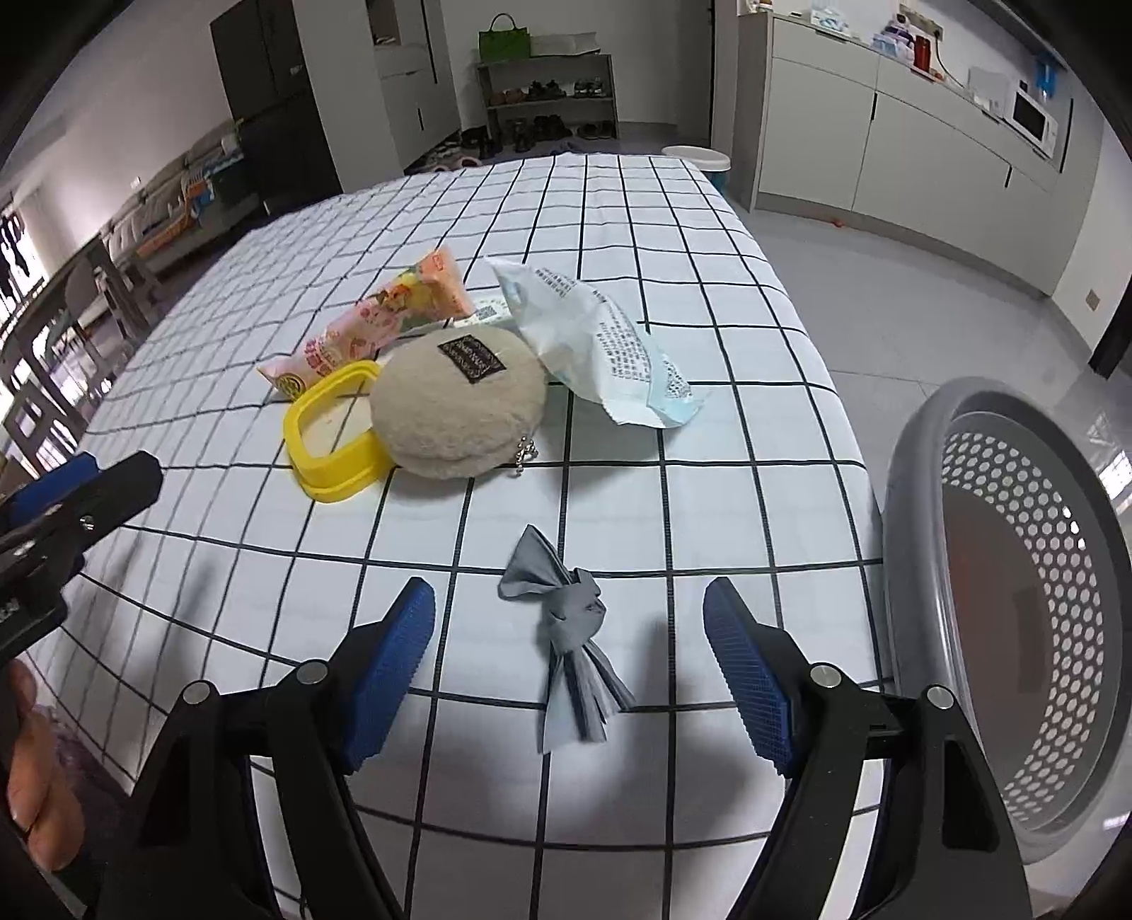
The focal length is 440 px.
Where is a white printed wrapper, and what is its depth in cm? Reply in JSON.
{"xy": [602, 344], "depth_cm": 14.5}
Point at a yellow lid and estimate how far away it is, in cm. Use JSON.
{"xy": [337, 459], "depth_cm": 16.7}
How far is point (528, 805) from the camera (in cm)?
10.7
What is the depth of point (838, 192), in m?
1.135
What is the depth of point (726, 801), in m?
0.101
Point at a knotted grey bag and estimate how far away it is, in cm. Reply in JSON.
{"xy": [574, 637], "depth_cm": 12.7}
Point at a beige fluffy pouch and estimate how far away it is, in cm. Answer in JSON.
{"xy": [457, 407], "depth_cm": 14.5}
